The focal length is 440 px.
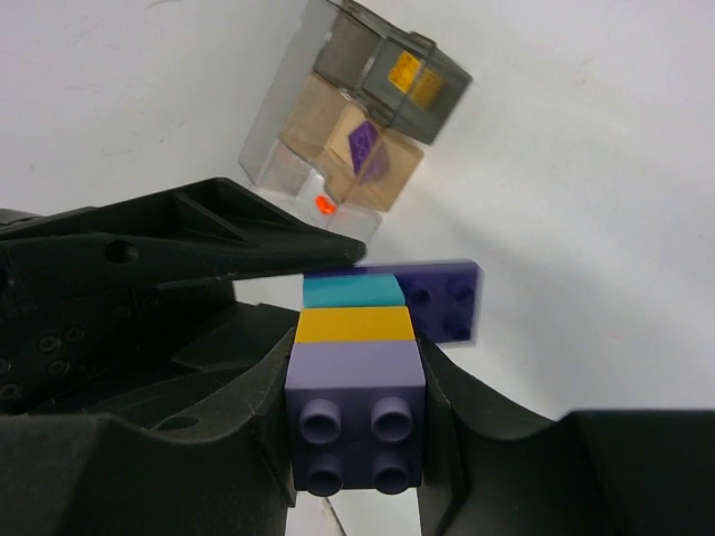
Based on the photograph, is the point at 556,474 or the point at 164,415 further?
the point at 164,415

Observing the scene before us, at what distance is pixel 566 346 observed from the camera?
0.318 m

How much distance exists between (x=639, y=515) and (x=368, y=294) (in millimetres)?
110

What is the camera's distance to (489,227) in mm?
375

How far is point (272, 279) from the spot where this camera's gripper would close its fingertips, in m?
0.476

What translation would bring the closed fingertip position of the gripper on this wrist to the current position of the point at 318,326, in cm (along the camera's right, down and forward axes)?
(-1.0, -0.8, -2.9)

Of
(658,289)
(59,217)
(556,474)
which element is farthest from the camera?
(658,289)

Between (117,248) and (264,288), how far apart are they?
480 millimetres

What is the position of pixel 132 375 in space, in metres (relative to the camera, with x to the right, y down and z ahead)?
(-0.085, 0.038, 0.160)

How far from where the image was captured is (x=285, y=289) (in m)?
0.582

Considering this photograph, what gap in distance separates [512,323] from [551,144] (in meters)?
0.145

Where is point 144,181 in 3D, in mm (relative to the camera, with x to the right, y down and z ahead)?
(-330, -135, 659)

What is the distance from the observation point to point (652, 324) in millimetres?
281

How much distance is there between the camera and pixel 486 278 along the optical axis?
371 millimetres

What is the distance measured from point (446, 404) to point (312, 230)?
104 mm

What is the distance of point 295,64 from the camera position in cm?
51.5

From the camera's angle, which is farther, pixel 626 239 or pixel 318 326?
pixel 626 239

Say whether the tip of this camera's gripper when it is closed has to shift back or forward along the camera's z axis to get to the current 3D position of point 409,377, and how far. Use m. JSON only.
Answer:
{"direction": "back", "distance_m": 0.051}

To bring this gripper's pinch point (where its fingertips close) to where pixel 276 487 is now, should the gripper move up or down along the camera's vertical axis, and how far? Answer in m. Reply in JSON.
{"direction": "down", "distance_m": 0.020}

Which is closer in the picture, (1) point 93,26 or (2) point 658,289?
(2) point 658,289

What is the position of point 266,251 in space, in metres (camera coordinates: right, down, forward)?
(-0.034, -0.007, 0.154)

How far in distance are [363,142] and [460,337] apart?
344 millimetres

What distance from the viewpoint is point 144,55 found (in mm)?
558

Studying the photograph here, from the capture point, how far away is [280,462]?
0.299ft

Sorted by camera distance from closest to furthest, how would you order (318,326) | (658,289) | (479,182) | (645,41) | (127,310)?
(318,326), (127,310), (658,289), (645,41), (479,182)

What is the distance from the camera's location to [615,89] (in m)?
0.314

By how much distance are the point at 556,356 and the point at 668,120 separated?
6.98 inches
